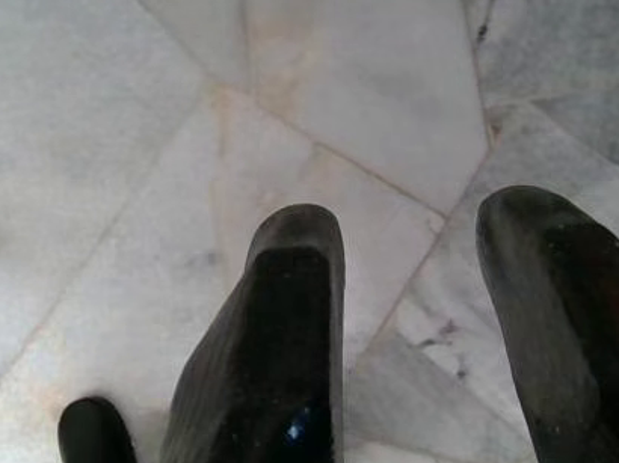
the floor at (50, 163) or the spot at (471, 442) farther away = the floor at (50, 163)
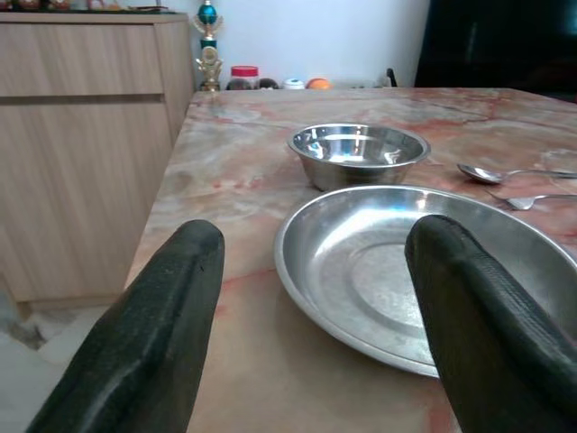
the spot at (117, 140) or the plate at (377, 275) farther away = the spot at (117, 140)
